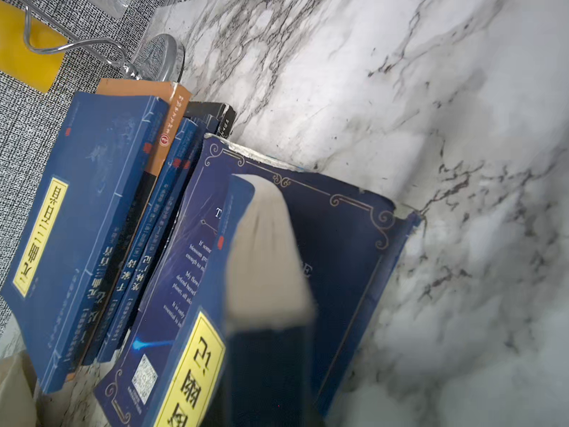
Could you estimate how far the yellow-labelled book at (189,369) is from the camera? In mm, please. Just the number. 131
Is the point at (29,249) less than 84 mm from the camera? No
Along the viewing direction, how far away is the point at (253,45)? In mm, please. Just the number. 244
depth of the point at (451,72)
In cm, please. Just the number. 13.7
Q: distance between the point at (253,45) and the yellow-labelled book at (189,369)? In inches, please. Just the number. 10.6
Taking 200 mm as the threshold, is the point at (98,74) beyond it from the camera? Yes
